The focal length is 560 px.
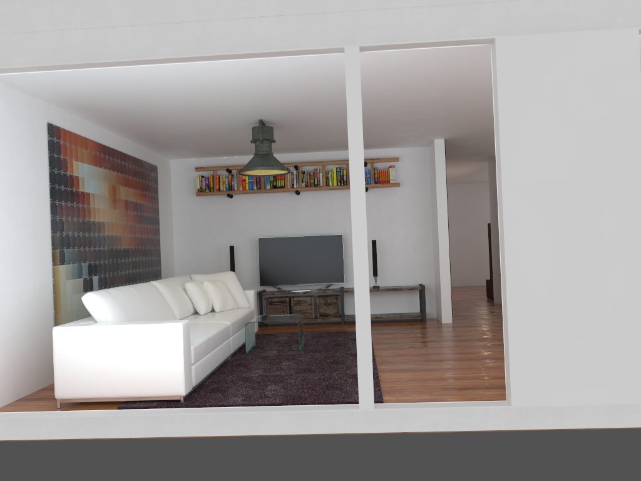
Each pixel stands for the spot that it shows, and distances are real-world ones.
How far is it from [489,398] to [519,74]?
2.17m

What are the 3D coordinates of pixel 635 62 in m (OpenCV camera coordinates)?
(1.76, -1.00, 3.11)

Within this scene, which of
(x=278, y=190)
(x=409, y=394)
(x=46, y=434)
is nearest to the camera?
(x=46, y=434)

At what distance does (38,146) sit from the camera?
4825mm

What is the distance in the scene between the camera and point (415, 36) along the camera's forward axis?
328cm

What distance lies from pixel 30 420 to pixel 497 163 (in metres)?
3.21

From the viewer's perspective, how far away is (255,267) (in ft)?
27.1

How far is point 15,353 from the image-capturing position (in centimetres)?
438

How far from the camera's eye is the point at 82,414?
3.31m

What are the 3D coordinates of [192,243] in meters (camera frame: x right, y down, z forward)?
(-1.92, 0.05, 8.31)

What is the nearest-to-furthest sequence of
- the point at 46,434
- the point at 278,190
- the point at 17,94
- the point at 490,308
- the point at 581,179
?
the point at 581,179 → the point at 46,434 → the point at 17,94 → the point at 278,190 → the point at 490,308

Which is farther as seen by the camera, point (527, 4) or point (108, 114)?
point (108, 114)

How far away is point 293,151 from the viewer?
8.05 metres

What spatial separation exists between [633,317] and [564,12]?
180 centimetres

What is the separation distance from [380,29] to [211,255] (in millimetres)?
5580

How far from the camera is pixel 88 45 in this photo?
134 inches

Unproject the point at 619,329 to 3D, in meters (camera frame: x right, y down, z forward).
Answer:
(1.67, 0.50, 3.10)

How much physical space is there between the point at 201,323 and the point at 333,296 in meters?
2.85

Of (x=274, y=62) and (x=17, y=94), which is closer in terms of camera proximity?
(x=274, y=62)

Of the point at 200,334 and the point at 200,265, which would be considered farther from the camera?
the point at 200,265

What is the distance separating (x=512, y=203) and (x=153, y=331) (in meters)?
2.61

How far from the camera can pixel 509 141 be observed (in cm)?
315

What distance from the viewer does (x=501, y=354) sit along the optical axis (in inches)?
211
